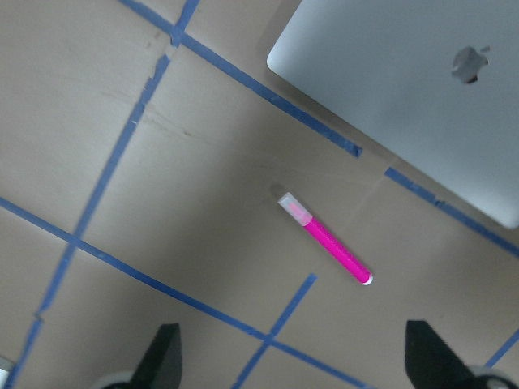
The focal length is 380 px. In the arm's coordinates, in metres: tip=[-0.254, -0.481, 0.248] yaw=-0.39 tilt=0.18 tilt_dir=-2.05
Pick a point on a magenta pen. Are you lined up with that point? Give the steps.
Magenta pen: at (287, 202)
Where the gripper would land: (276, 183)
Error right in the picture ≈ 0.011 m
Error up in the picture ≈ -0.017 m
Picture right, in the arm's axes = (cos(yaw), sin(yaw)) = (cos(-0.39), sin(-0.39)) = (0.925, -0.380)
Picture up, in the arm's axes = (-sin(yaw), cos(yaw)) = (0.380, 0.925)
Move = error right · picture right + error up · picture up = 0.011 · (0.925, -0.380) + (-0.017) · (0.380, 0.925) = (0.004, -0.020) m
Goal = tip + move = (-0.254, -0.481) + (0.004, -0.020) = (-0.250, -0.501) m
Distance to move = √(0.004² + (-0.020)²) = 0.02040 m
Lined up (within 0.02 m)? 0.02040 ≥ 0.02, so no
